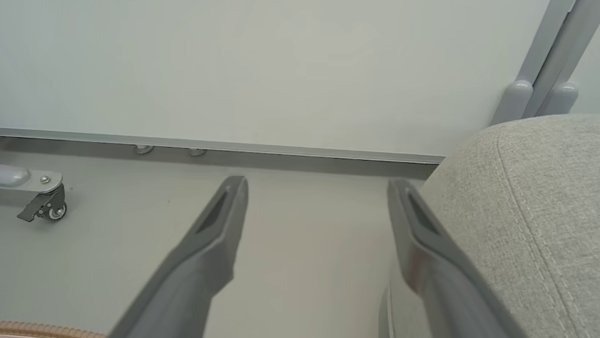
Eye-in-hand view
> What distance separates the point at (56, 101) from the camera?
Somewhere near 60.3 centimeters.
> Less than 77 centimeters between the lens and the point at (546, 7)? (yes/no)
Yes
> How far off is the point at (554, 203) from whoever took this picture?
The depth is 20.5 centimeters.
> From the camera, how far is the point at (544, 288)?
Roughly 17.8 centimeters from the viewpoint.
